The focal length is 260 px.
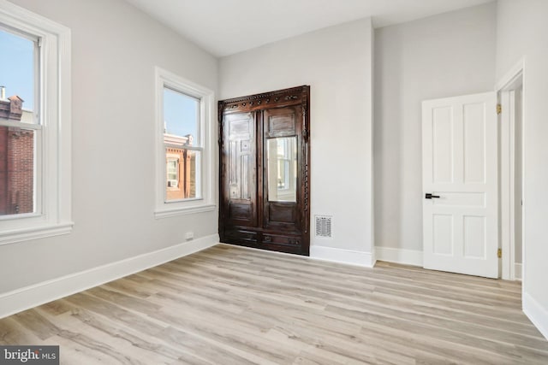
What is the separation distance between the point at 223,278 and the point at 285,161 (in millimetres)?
1918

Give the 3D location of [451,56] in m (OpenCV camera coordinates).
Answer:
(2.24, -1.59, 3.30)

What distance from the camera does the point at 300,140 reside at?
3.90 metres

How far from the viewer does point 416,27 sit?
3490 mm

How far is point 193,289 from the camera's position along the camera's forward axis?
2.73 m

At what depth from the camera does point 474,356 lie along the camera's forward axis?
1.69 meters

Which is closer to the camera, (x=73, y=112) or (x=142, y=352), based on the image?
(x=142, y=352)

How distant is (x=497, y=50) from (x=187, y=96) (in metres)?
4.18

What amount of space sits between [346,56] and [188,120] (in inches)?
101

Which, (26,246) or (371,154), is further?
(371,154)

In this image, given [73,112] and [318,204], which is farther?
[318,204]

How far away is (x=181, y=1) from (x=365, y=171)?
3108mm

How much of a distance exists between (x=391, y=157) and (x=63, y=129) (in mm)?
3860

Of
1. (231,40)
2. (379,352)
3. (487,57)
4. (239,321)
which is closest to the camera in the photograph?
(379,352)

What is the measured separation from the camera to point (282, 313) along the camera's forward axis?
7.37 feet

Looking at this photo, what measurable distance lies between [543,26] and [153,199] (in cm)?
426

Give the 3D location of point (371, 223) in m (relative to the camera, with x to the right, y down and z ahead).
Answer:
(1.28, 0.54, 3.45)

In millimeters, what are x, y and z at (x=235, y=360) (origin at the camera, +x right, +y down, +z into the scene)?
(-243, 1137, 1668)

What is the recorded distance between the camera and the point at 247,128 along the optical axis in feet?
14.2

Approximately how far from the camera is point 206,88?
4.38 meters

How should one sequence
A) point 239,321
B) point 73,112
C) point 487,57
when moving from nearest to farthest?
point 239,321 → point 73,112 → point 487,57

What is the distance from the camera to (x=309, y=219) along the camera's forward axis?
3.85 metres

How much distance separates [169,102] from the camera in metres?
3.88
